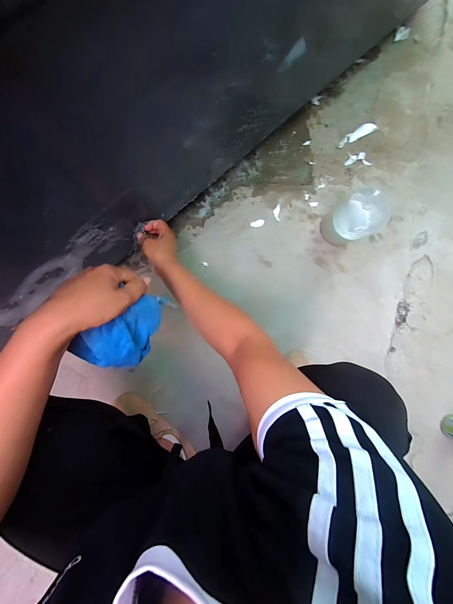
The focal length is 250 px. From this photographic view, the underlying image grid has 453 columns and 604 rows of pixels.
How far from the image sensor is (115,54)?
50.0 cm

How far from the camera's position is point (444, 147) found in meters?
0.746

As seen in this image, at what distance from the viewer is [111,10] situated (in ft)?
1.540

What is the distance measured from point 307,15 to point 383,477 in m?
1.052

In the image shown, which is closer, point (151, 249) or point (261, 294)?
point (151, 249)

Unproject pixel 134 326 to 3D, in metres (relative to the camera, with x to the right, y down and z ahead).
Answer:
(-0.125, 0.033, 0.333)

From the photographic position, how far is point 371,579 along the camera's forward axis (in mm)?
114

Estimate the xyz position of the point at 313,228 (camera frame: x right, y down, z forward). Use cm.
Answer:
(24.9, -21.2, 70.2)

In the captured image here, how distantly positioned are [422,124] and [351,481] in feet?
3.326

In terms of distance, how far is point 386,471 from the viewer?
15.3cm

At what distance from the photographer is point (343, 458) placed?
165mm

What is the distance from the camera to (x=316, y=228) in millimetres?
702

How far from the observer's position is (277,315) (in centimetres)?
68.6

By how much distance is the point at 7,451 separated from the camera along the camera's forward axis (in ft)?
0.760

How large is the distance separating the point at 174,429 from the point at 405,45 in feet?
4.261

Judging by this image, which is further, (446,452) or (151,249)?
(446,452)

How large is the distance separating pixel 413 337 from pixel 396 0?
872 millimetres

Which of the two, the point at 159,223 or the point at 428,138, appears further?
the point at 428,138

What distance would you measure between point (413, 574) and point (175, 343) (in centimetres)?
61.4

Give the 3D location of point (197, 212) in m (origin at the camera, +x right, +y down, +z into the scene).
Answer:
(-0.079, -0.243, 0.667)

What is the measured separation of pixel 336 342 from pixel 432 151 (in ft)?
2.143

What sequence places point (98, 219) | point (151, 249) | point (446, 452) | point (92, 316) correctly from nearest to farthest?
point (92, 316), point (98, 219), point (151, 249), point (446, 452)

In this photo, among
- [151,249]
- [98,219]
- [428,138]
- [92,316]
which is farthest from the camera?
[428,138]
